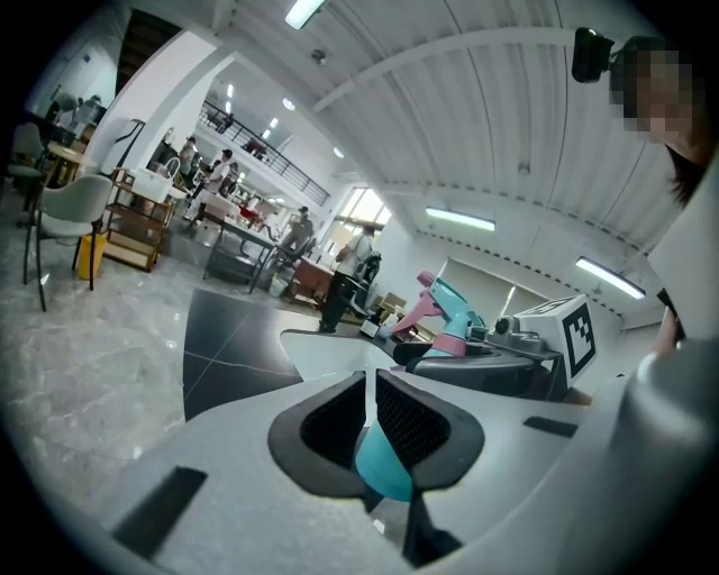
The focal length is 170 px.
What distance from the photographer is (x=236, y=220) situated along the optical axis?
1813 millimetres

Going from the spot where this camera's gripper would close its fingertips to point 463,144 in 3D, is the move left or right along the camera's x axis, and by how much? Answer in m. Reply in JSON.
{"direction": "right", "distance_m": 1.120}

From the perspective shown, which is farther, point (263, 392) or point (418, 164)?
point (418, 164)

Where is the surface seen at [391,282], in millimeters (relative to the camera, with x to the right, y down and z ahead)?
(761, -154, 4846)

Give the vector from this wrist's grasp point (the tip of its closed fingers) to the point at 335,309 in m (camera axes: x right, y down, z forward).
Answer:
(-0.106, 0.018, 0.445)

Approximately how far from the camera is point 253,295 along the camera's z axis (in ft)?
6.88

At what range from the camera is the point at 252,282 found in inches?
91.37

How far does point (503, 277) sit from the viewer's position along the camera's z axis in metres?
3.20

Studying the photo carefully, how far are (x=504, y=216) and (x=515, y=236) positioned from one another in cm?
52.9

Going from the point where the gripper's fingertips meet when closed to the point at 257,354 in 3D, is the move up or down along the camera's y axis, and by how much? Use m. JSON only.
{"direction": "down", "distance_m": 0.065}

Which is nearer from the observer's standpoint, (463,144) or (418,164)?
(463,144)

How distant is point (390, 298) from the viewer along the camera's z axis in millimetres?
4712

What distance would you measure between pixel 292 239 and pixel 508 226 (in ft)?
12.46

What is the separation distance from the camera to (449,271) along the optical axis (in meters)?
4.09

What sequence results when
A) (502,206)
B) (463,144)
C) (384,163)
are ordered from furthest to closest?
1. (384,163)
2. (502,206)
3. (463,144)

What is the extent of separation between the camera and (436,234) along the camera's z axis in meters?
4.17

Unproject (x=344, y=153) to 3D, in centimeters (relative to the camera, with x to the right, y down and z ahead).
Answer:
(-34.3, -223.2, 238.1)

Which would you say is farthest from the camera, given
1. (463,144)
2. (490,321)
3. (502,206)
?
(490,321)

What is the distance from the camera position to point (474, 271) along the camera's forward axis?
12.215 ft

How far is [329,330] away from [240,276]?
2396 millimetres

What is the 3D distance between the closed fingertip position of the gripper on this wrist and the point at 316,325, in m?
0.47

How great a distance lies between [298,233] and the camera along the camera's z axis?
3030mm

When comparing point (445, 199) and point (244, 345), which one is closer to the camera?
point (244, 345)

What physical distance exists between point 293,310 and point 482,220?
3.08m

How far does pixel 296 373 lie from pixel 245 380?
9.5cm

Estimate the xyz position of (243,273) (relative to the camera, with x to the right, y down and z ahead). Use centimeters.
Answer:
(-173.4, -20.5, 212.3)

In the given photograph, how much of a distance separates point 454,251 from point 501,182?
2490mm
